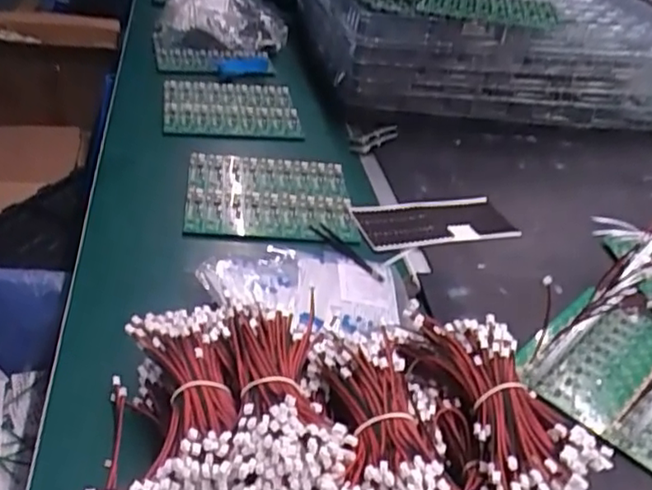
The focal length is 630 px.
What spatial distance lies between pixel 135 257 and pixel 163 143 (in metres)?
0.26

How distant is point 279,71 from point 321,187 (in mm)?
365

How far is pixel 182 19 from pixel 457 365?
853 millimetres

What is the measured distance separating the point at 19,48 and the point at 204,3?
0.75 meters

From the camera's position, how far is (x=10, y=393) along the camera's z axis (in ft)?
2.81

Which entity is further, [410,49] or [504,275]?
[410,49]

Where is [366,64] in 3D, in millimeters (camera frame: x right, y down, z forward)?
(55, -252, 921)

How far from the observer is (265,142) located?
88.3cm

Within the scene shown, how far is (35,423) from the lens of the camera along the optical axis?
0.78 meters

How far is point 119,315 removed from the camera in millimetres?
575

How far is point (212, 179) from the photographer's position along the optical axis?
0.77 m

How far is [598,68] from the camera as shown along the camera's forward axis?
96.7 centimetres

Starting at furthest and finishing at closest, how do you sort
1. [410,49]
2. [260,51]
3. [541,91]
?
1. [260,51]
2. [541,91]
3. [410,49]

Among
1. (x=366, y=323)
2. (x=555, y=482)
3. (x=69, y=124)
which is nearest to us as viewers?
(x=555, y=482)

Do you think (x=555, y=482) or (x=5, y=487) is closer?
(x=555, y=482)

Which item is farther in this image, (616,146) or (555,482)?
(616,146)

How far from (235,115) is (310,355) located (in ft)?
1.81

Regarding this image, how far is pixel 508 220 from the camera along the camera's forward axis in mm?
814

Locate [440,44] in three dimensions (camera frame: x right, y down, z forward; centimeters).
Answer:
(14.8, -26.0, 86.0)

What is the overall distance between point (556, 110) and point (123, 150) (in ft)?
2.14

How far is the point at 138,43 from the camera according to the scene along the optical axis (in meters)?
1.17

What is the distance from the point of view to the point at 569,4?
3.887ft

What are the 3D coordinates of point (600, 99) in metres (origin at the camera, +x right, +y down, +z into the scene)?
(0.412, -0.217, 1.007)
